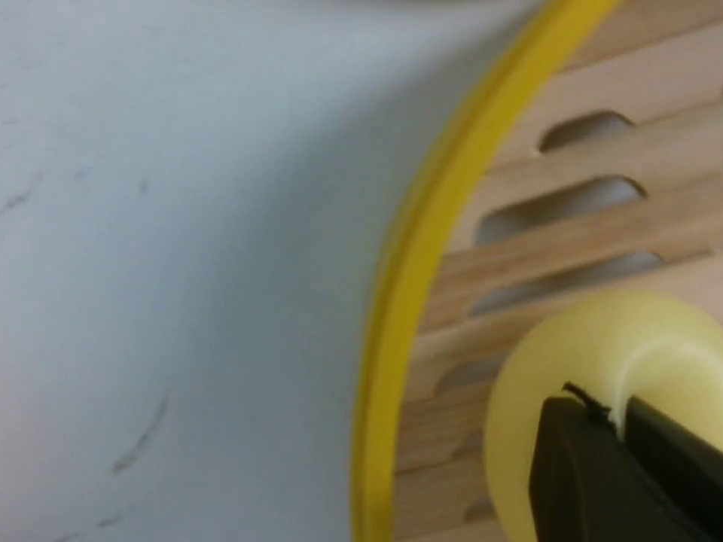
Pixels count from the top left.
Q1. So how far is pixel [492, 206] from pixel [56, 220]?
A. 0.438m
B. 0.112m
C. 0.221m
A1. B.

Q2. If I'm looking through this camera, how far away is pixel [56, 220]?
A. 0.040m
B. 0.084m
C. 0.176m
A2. C.

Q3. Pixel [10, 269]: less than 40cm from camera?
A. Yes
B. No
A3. A.

